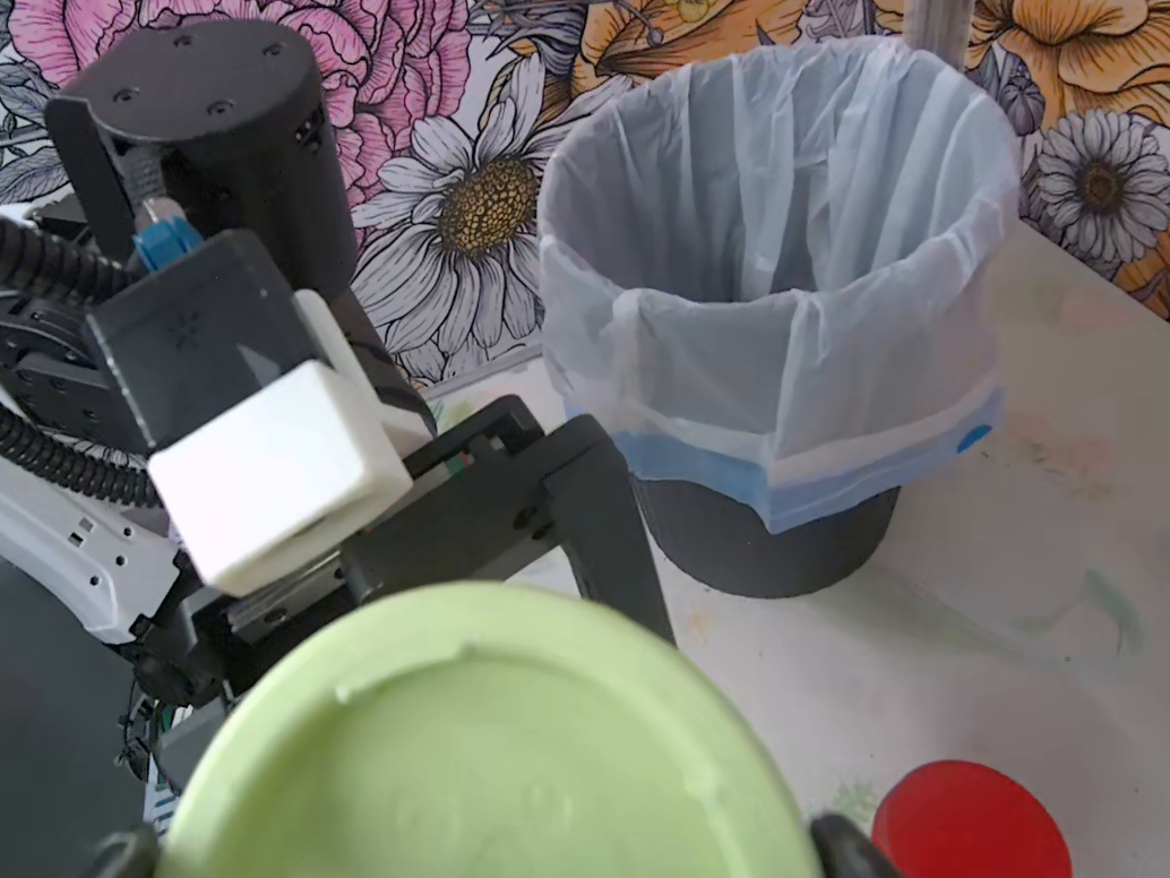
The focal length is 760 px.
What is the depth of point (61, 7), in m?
0.565
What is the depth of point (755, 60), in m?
0.472
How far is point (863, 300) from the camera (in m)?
0.321
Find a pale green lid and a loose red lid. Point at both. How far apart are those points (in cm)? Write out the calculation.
Pale green lid: pixel (487, 837), depth ≈ 8.4 cm
Loose red lid: pixel (973, 860), depth ≈ 31.0 cm
Difference across the image ≈ 23.6 cm
Depth difference = 31.0 - 8.4 = 22.6 cm
Straight-line distance = √(difference across the image² + depth difference²) = √(23.6² + 22.6²) = 32.7 cm
